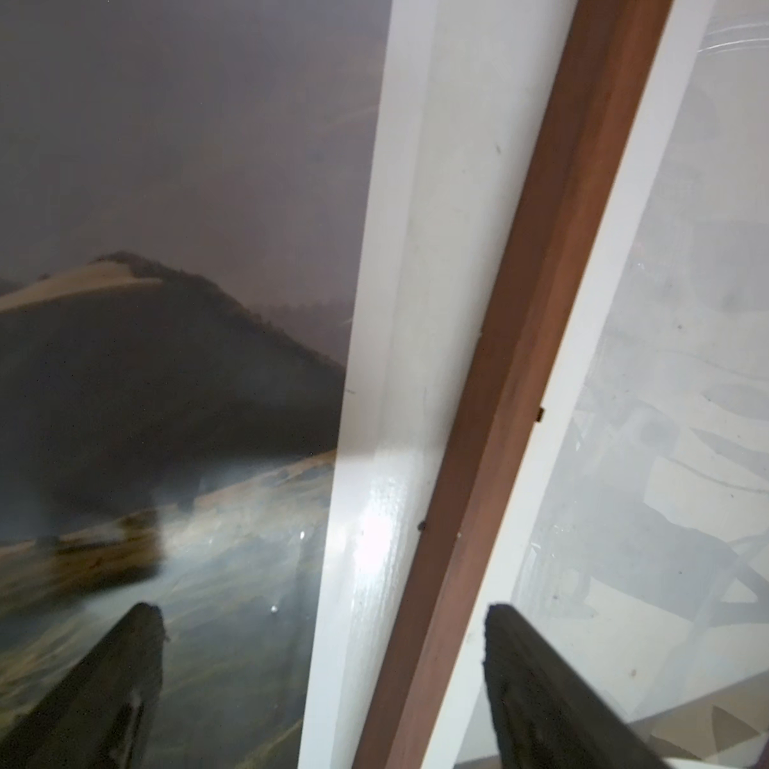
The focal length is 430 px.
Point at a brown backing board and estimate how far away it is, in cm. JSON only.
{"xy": [615, 27], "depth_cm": 10.9}
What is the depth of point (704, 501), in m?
0.18
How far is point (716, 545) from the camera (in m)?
0.20
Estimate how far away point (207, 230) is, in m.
0.09
